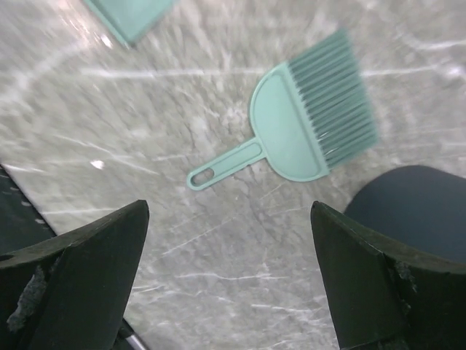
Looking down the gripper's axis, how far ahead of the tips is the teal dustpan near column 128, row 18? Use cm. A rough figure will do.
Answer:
16 cm.
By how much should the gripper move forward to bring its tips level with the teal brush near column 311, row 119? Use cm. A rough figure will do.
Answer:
14 cm.
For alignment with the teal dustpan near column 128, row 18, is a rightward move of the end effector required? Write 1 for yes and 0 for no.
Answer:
0
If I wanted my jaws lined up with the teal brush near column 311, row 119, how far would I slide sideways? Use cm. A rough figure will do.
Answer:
8 cm right.
